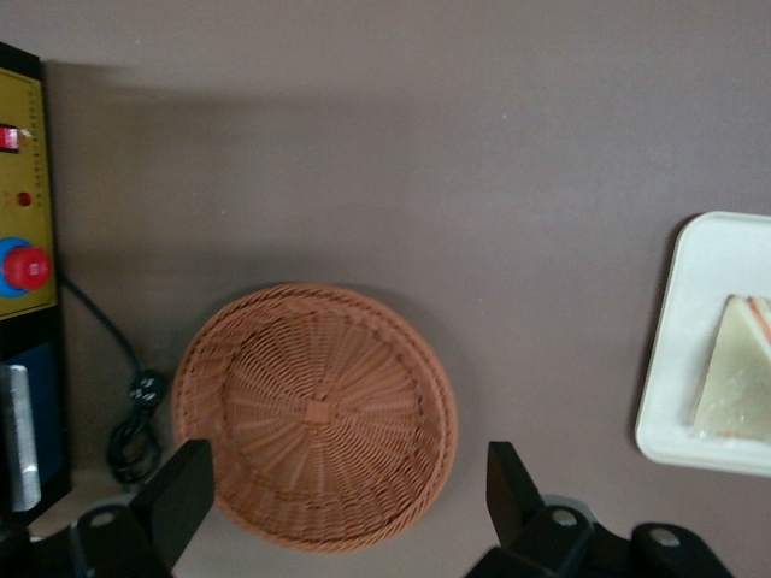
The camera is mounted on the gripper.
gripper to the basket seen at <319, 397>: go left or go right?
left
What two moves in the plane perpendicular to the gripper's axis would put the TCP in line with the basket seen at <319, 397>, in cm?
6.1 cm left, 11.4 cm down
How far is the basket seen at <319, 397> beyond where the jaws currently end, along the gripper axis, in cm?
32.8 cm
